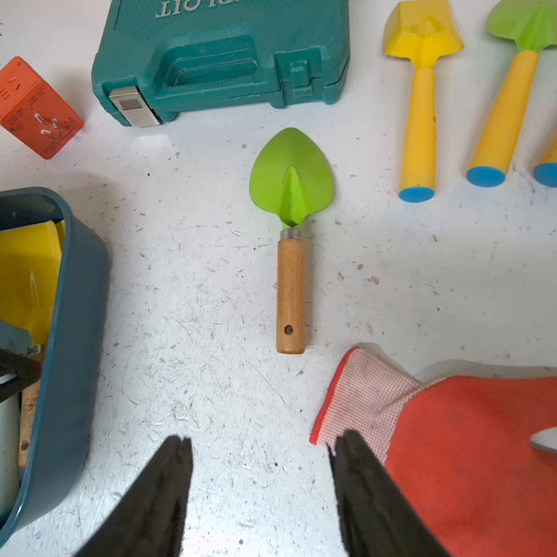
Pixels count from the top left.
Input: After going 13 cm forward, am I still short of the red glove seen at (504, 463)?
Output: No.
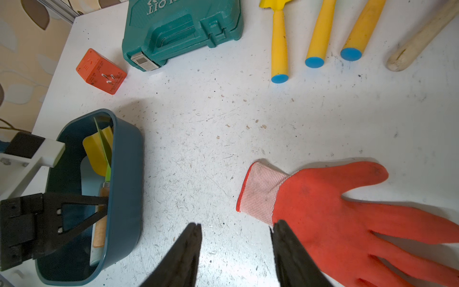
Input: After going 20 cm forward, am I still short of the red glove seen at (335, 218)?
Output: No.
